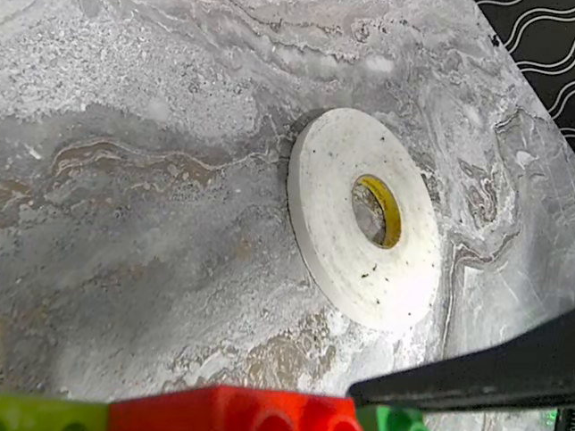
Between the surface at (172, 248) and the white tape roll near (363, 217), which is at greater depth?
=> the white tape roll near (363, 217)
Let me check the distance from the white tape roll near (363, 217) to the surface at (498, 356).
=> around 0.224 metres
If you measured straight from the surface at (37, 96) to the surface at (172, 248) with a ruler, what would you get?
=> around 0.083 metres
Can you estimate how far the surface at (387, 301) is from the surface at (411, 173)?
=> around 0.088 metres
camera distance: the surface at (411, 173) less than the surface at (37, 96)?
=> no
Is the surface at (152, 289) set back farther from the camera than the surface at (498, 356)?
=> yes
